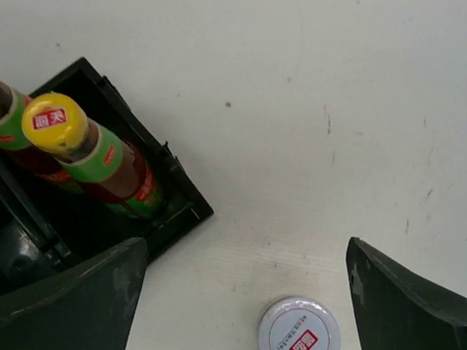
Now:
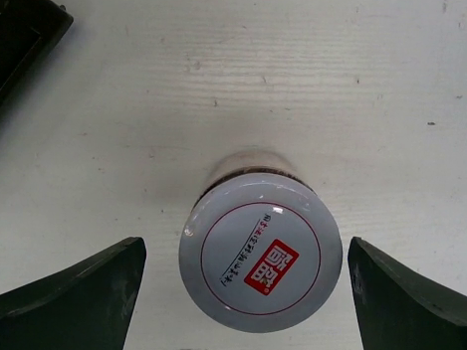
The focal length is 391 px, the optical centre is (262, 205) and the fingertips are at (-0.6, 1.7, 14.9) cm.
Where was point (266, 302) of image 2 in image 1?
out of view
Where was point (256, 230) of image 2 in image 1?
[298, 322]
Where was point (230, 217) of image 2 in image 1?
[285, 315]
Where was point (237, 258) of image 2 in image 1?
[287, 336]
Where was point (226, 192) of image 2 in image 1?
[285, 302]
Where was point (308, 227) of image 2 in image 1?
[323, 325]
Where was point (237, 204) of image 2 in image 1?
[289, 308]
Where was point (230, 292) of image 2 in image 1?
out of view
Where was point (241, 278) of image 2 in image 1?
[287, 348]
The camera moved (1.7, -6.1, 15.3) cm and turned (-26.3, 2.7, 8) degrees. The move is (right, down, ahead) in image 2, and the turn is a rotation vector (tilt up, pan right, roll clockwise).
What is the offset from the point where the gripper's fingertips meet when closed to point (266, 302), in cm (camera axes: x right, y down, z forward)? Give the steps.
Match in image 1: out of view, so can't triangulate
Depth by eye ≈ 14.7 cm
Right of the camera = (x - centre x) × depth / focal length = (266 - 262) × 14.7 / 391 = 0.2 cm
Down from the camera = (y - centre y) × depth / focal length = (302 - 205) × 14.7 / 391 = 3.6 cm
From the fingertips = (right, down, depth) - fingertips = (0.2, 3.6, 14.7) - (-0.6, 1.7, 14.9) = (0.8, 1.9, -0.2) cm
Would the fingertips close on that exact spot? maybe
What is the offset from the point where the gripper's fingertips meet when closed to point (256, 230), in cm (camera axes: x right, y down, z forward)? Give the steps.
Match in image 1: (298, 322)
Lens distortion: small
Corrected for the turn = (298, 322) rotated by (26.3, -2.7, -8) degrees = (281, 134)
Disparity in y = 134 - 230 = -96 px
Pixels from centre = 134 - 205 = -71 px
Depth = (focal length × move down - pixels from centre × move ahead) / disparity = (391 × (-6.1) - (-71) × 15.3) / (-96) = (-2385.1 - (-1086.3)) / (-96) = -1298.8 / (-96) = 13.5 cm
Right of the camera = (x - centre x) × depth / focal length = (256 - 262) × 13.5 / 391 = -0.2 cm
Down from the camera = (y - centre y) × depth / focal length = (230 - 205) × 13.5 / 391 = 0.9 cm
From the fingertips = (right, down, depth) - fingertips = (-0.2, 0.9, 13.5) - (-0.6, 1.7, 14.9) = (0.4, -0.8, -1.4) cm
Would the fingertips close on that exact spot? maybe
